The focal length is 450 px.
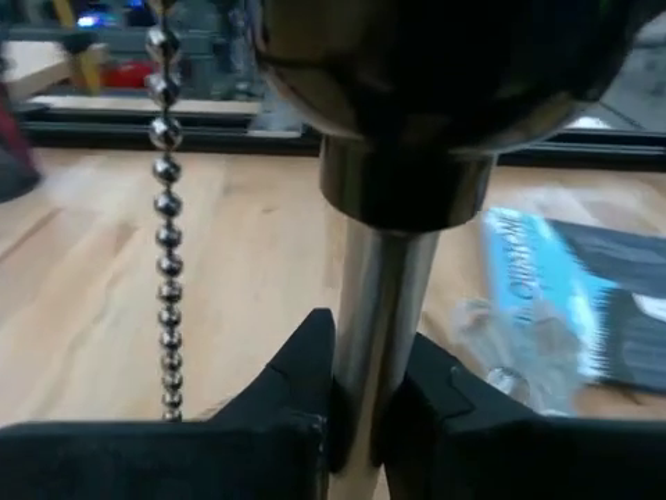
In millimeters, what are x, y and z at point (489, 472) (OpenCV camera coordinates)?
(16, 23, 47)

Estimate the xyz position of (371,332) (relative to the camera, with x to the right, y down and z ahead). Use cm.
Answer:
(0.6, 1.2, 6.8)

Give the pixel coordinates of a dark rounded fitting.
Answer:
(436, 63)

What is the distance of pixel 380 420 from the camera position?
0.075 m

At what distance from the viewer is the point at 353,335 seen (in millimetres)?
69

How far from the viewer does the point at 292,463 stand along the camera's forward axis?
0.118 ft

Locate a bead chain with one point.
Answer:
(165,224)

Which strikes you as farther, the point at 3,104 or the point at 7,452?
the point at 3,104

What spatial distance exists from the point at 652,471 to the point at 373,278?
0.121 feet

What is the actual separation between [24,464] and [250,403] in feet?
0.100

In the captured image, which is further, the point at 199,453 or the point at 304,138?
the point at 304,138

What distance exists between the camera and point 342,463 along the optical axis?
0.079 metres

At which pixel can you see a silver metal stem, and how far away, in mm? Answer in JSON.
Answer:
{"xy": [383, 334], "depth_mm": 67}

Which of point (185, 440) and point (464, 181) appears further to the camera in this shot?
point (464, 181)

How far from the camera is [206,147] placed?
0.434 m

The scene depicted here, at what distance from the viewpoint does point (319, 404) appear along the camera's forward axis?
0.202ft

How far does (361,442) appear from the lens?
0.251 feet

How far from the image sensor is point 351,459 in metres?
0.079

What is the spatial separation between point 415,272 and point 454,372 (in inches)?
0.77
